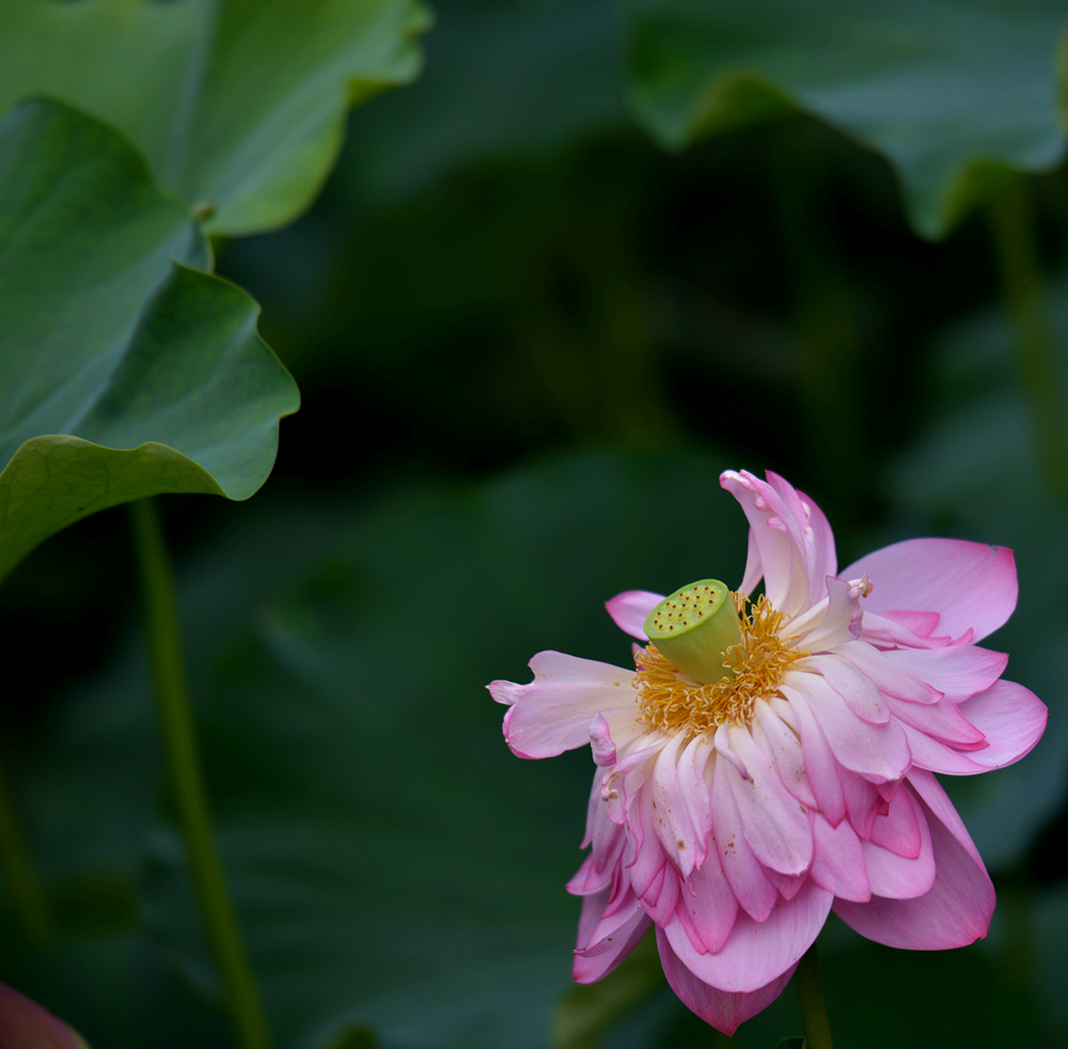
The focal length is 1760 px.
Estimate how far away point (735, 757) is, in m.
0.55
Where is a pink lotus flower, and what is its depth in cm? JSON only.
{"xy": [784, 753], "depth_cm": 55.3}
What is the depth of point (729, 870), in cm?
54.7
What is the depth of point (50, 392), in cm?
79.5
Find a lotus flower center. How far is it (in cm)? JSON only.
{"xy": [733, 683], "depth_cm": 58.3}
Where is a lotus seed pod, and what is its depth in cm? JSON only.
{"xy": [696, 629], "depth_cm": 57.2}
